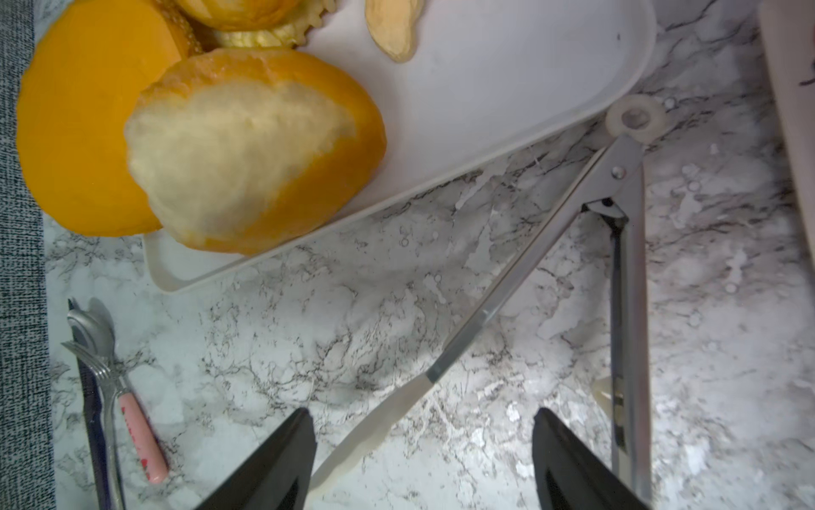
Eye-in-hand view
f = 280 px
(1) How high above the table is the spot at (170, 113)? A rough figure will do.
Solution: 9 cm.
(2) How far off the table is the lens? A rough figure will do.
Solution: 17 cm.
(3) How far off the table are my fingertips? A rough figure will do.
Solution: 8 cm.
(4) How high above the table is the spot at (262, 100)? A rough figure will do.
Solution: 7 cm.
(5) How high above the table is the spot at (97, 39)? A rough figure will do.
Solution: 8 cm.
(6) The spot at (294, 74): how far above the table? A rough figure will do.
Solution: 7 cm.
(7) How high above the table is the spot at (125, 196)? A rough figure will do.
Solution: 5 cm.
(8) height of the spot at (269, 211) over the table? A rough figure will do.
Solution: 6 cm.
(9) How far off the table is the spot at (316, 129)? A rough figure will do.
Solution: 6 cm.
